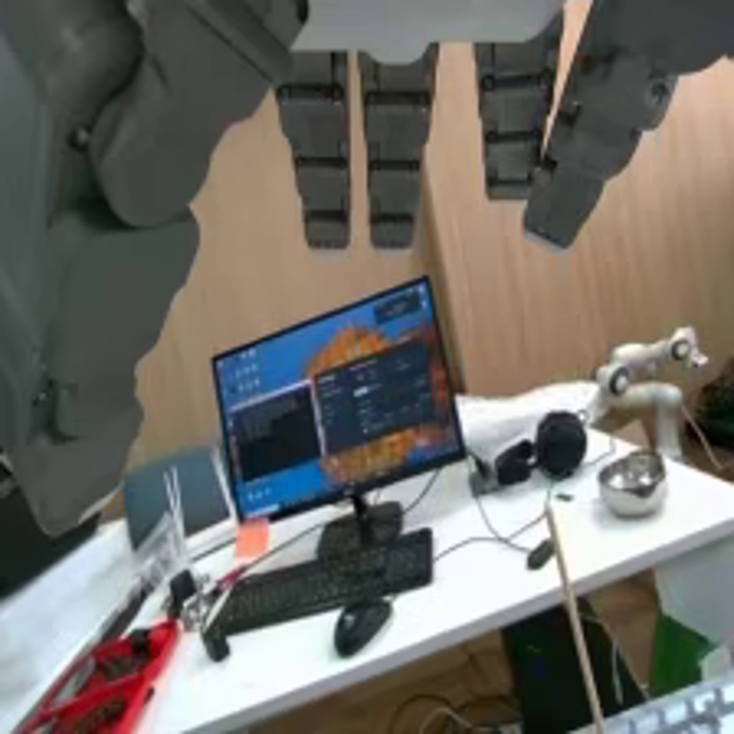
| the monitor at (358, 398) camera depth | 1.030 m |
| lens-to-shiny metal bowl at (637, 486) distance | 0.743 m |
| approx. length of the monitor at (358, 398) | 0.534 m |
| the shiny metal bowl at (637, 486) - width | 0.104 m |
